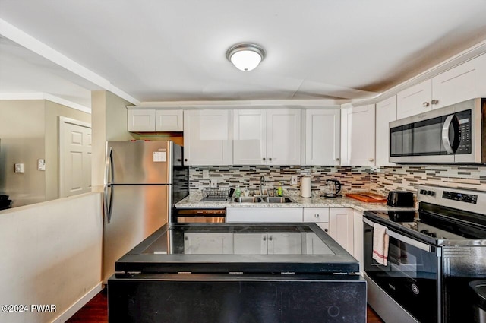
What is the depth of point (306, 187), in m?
3.084
